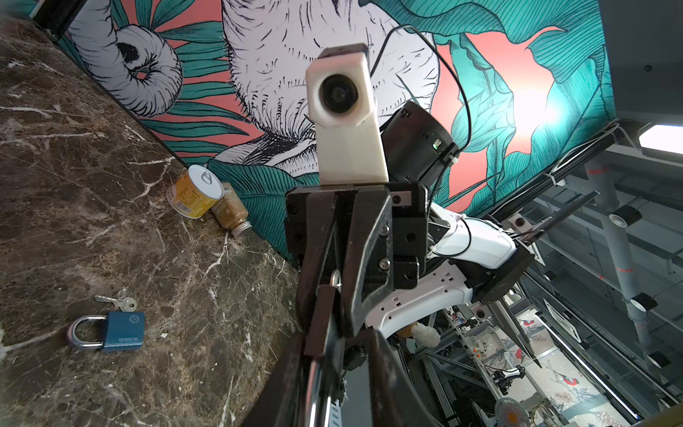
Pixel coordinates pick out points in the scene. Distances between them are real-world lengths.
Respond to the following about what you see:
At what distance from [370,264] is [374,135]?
0.249 ft

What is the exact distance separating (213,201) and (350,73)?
1.341ft

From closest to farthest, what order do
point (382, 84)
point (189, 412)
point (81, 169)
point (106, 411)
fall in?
point (106, 411) → point (189, 412) → point (81, 169) → point (382, 84)

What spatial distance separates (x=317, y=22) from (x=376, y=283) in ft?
1.87

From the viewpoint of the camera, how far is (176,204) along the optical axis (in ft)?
1.43

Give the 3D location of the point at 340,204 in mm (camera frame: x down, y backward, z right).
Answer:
(-1, -153, 4)

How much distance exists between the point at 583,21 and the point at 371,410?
0.88 metres

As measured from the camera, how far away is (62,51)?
440 millimetres

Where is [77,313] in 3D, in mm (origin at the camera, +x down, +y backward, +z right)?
(104, -247, -265)

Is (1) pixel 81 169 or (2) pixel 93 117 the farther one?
(2) pixel 93 117

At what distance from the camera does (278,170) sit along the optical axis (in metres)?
0.64

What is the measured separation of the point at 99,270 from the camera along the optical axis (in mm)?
285

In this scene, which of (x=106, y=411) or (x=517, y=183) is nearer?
(x=106, y=411)

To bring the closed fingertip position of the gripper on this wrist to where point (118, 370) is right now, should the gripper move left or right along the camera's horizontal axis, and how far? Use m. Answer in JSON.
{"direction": "left", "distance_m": 0.221}

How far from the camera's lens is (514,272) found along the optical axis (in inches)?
14.66

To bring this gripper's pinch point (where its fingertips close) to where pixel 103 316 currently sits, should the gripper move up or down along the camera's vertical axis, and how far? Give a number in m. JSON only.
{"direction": "down", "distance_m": 0.060}

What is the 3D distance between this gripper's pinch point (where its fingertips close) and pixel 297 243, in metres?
0.09

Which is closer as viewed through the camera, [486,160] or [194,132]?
[194,132]

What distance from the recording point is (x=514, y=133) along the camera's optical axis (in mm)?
656

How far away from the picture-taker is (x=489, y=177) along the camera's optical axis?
708 millimetres

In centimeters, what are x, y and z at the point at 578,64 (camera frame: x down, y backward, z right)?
(-32.8, -59.3, 60.8)

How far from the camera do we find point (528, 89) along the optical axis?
1.999 feet

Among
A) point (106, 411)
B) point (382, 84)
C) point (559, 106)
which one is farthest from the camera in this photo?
point (559, 106)

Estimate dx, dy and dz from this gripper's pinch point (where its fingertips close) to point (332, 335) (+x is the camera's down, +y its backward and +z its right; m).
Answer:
(-0.005, 0.004, 0.000)

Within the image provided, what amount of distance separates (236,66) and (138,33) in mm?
204

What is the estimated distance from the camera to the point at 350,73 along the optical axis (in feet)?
0.41

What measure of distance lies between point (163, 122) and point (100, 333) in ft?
1.58
